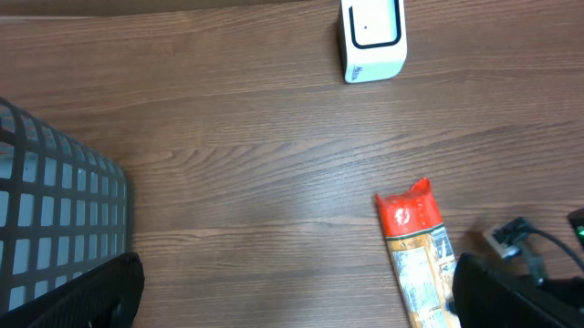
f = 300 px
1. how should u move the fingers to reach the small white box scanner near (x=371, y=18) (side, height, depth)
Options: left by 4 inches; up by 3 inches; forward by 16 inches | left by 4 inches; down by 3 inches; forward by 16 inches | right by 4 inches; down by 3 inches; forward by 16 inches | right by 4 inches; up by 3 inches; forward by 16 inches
right by 4 inches; up by 3 inches; forward by 16 inches
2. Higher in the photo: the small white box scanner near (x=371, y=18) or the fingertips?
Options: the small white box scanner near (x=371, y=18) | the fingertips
the small white box scanner near (x=371, y=18)
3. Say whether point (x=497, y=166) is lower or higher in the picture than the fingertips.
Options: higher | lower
higher
